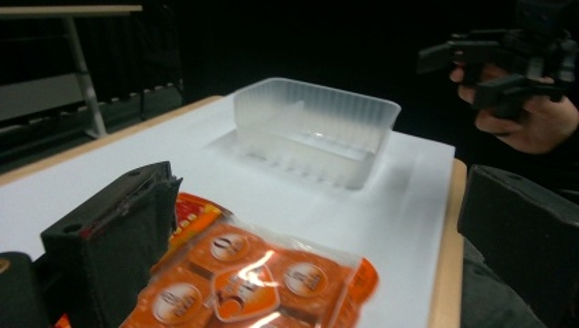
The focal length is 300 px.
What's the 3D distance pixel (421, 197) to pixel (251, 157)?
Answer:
258 millimeters.
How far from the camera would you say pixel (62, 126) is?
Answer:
1870 millimeters.
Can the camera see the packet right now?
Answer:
Yes.
